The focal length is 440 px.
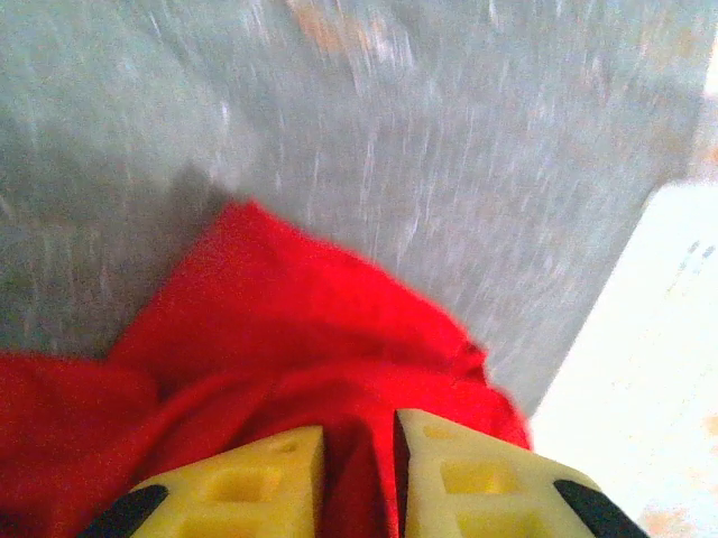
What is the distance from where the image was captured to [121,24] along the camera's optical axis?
2.76 inches

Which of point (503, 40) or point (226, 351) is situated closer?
point (226, 351)

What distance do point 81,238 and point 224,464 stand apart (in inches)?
1.88

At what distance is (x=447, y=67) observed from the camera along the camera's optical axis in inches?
5.09

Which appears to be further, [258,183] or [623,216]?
[623,216]

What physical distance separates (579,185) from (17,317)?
26.6cm

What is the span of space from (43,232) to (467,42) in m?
0.12

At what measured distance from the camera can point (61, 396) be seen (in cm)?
8.2

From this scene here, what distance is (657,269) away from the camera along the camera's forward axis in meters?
0.37

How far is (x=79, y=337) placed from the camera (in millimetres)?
87

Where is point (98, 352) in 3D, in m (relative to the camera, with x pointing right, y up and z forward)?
(-0.053, -0.017, 0.091)

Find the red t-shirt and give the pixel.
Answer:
(281, 336)

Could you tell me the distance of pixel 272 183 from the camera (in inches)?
4.07

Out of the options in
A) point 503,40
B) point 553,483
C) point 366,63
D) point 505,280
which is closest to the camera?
point 553,483

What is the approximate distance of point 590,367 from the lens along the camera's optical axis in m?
0.39

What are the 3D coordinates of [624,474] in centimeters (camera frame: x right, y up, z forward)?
(33.3, -25.2, 53.7)

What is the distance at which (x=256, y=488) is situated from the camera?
69mm

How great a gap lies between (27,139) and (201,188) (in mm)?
31
